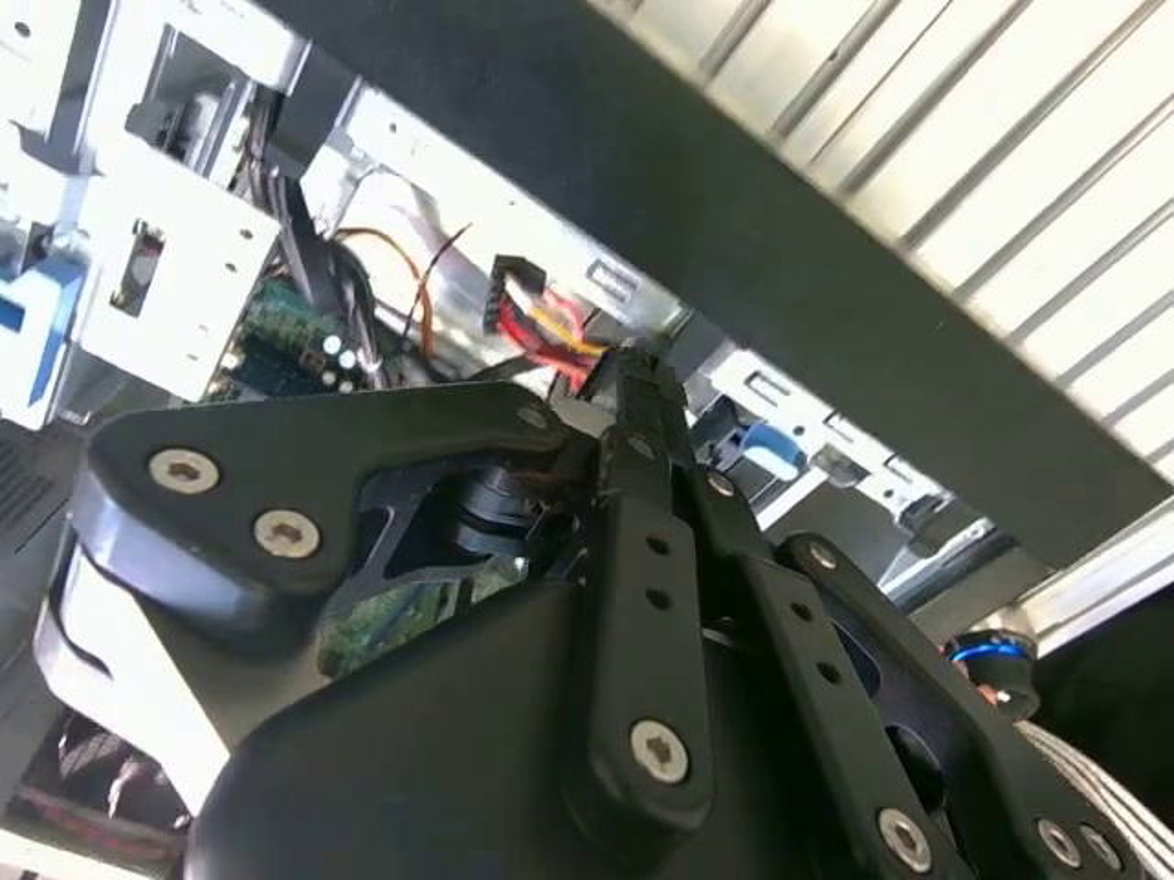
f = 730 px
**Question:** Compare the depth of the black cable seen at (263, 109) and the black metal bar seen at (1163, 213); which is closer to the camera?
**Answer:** black cable

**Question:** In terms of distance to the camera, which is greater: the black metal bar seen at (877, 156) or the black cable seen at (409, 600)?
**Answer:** black cable

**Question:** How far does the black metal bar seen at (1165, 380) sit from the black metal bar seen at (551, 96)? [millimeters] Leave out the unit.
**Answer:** 376

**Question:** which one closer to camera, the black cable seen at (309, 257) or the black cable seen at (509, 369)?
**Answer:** black cable seen at (309, 257)

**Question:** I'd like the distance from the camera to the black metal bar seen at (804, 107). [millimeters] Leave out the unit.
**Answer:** 296

